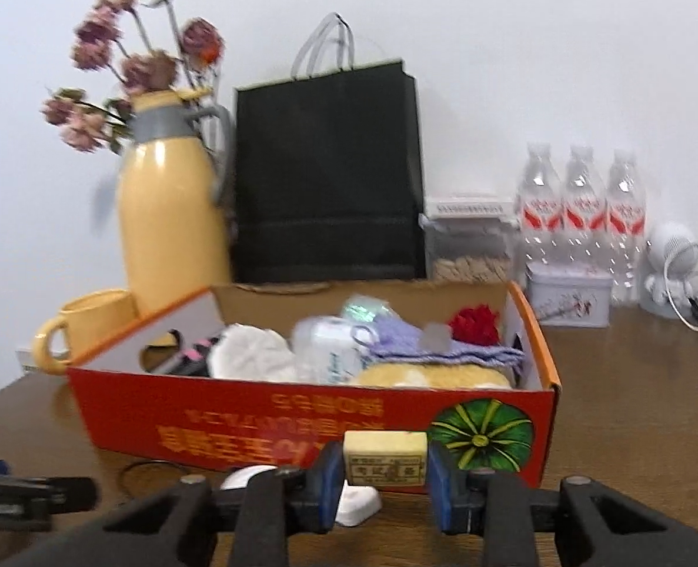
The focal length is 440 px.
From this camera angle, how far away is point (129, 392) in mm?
254

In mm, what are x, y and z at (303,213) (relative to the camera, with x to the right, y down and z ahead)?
(-62, -94, 584)

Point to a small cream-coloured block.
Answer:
[385, 456]

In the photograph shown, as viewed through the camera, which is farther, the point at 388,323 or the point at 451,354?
the point at 388,323

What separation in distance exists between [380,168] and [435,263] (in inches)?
5.40

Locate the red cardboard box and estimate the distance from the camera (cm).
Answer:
(279, 423), 23.0 cm

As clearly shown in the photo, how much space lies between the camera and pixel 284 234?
0.60m

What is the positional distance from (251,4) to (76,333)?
58.9 centimetres

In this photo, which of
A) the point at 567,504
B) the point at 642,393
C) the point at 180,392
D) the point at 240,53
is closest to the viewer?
the point at 567,504

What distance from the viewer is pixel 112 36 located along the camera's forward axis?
18.82 inches

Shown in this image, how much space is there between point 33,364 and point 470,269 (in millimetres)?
1242

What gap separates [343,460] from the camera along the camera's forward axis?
120 millimetres

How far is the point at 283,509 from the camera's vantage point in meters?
0.08

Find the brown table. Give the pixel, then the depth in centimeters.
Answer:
[679, 453], 21.8 centimeters

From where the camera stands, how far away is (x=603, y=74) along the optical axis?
20.03 inches

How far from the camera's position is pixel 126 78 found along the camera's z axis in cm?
49.4

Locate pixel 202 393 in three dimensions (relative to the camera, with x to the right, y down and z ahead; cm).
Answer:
(-8.5, 6.1, 23.7)

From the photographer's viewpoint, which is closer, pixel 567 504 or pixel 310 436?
pixel 567 504

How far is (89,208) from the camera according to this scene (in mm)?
845

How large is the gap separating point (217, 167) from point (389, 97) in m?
0.23
